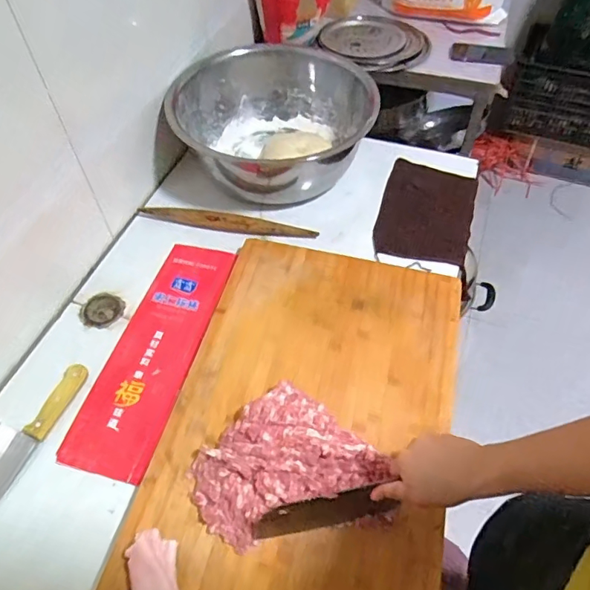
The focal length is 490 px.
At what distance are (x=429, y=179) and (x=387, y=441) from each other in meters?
0.612

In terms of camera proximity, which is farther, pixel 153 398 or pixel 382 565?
pixel 153 398

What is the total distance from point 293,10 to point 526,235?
1413 millimetres

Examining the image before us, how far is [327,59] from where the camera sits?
39.64 inches

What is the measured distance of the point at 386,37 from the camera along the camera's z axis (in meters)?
1.249

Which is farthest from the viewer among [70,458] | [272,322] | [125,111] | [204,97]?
[125,111]

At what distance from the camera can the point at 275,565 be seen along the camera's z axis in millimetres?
554

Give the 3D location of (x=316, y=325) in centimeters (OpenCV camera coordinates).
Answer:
(3.3, 4.7, 75.0)

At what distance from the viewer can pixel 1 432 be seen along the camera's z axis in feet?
2.179

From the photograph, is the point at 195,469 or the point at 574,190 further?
the point at 574,190

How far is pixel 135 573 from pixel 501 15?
1492mm

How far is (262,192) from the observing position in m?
0.920

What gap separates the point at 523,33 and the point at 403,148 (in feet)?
3.125

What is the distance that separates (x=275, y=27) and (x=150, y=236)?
668mm

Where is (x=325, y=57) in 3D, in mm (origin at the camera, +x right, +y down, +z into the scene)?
(63, -493, 1008)

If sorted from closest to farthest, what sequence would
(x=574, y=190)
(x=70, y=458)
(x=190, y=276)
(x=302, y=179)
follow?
(x=70, y=458), (x=190, y=276), (x=302, y=179), (x=574, y=190)

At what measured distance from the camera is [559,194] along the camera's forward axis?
2.059 meters

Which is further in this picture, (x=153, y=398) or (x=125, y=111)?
(x=125, y=111)

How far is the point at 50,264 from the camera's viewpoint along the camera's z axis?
812mm

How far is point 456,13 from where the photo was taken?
1.285 meters

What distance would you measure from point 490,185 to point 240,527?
1915 millimetres

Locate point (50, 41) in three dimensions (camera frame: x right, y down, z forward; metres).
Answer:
(-0.573, -0.593, 1.138)

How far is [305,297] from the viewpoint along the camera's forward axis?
78.4 centimetres
